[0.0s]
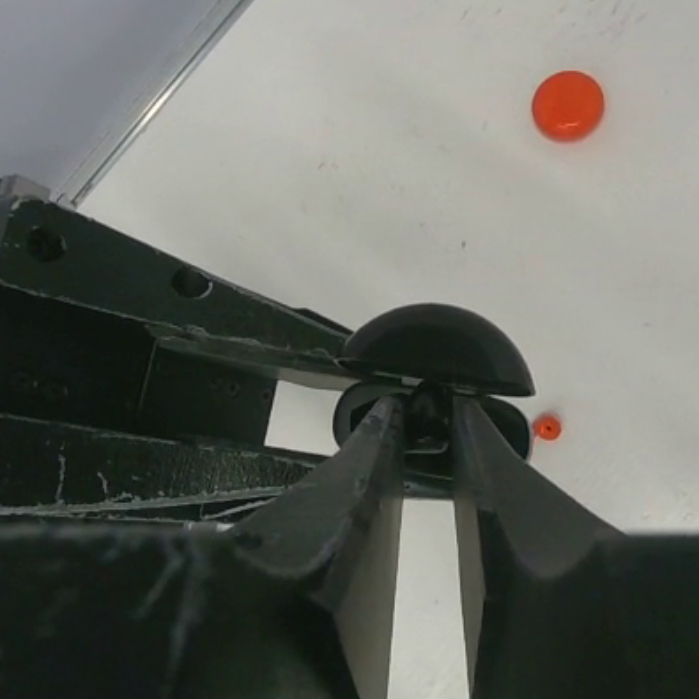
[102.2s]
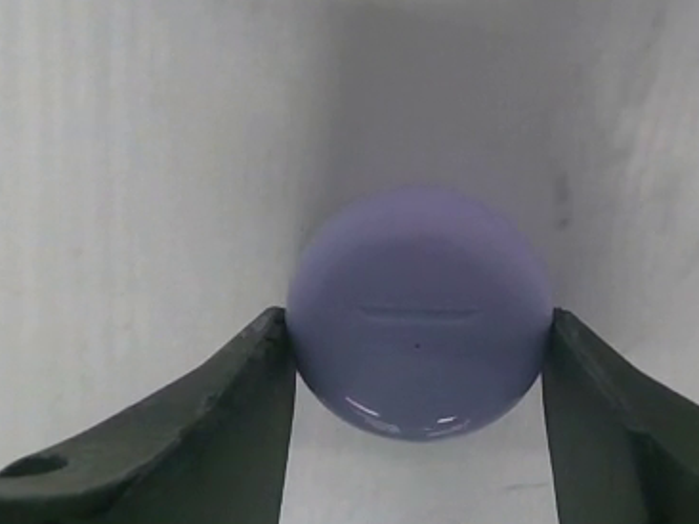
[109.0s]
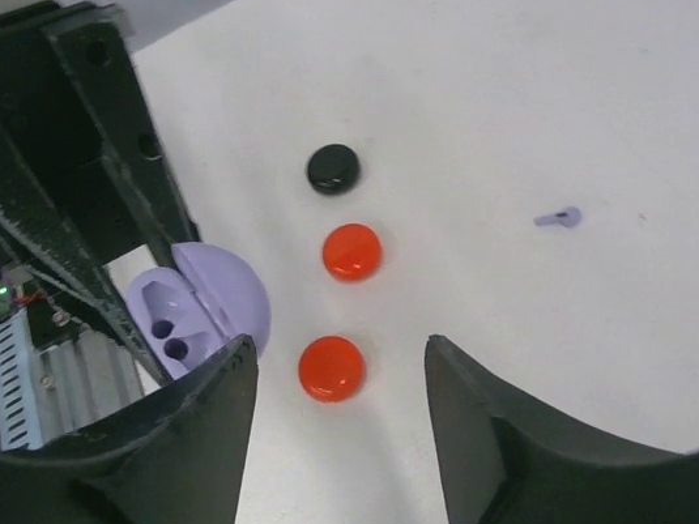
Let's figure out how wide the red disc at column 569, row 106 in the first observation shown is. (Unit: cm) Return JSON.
{"value_cm": 4.9}
